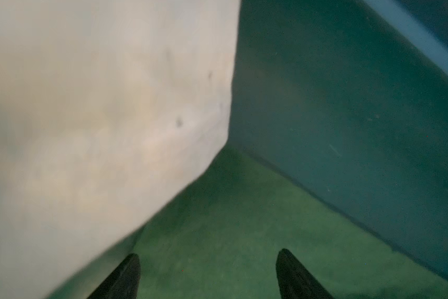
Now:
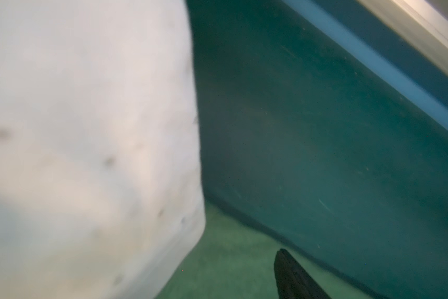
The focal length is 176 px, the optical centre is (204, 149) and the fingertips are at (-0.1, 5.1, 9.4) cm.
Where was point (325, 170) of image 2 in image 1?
[336, 116]
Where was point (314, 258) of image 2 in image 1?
[324, 201]
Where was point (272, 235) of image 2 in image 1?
[286, 177]
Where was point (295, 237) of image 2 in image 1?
[307, 180]
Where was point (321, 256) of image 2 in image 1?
[331, 200]
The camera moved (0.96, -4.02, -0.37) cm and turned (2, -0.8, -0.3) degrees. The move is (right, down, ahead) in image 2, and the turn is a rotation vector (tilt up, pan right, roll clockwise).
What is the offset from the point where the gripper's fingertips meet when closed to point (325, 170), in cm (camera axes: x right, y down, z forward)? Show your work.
In image 1: (336, 116)
Lens distortion: small
Corrected for the turn = (336, 116) rotated by (-2, 0.8, 0.3) degrees = (339, 123)
Shift in y = 123 − 170 = -47 px
Pixels from centre = 123 − 149 = -26 px
Depth = (focal length × move down − pixels from centre × move ahead) / shift = (176 × (-4.02) − (-26) × (-0.37)) / (-47) = (-707.52 − 9.62) / (-47) = -717.14 / (-47) = 15.3 cm
Right of the camera = (x − centre x) × depth / focal length = (325 − 204) × 15.3 / 176 = 10.5 cm
Down from the camera = (y − centre y) × depth / focal length = (170 − 149) × 15.3 / 176 = 1.8 cm
From the fingertips = (right, down, depth) − fingertips = (10.5, 1.8, 15.3) − (-0.1, 5.1, 9.4) = (10.6, -3.3, 5.9) cm
Between the fingers? no
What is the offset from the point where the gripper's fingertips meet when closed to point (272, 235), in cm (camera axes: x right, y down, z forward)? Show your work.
In image 1: (286, 177)
Lens distortion: small
Corrected for the turn = (286, 177) rotated by (-2, 0.8, 0.3) degrees = (289, 184)
Shift in y = 184 − 235 = -51 px
Pixels from centre = 184 − 149 = 35 px
Depth = (focal length × move down − pixels from centre × move ahead) / shift = (176 × (-4.02) − 35 × (-0.37)) / (-51) = (-707.52 − (-12.95)) / (-51) = -694.57 / (-51) = 13.6 cm
Right of the camera ≈ 5.2 cm
Down from the camera ≈ 6.2 cm
From the fingertips = (right, down, depth) − fingertips = (5.2, 6.2, 13.6) − (-0.1, 5.1, 9.4) = (5.3, 1.1, 4.2) cm
Between the fingers? no
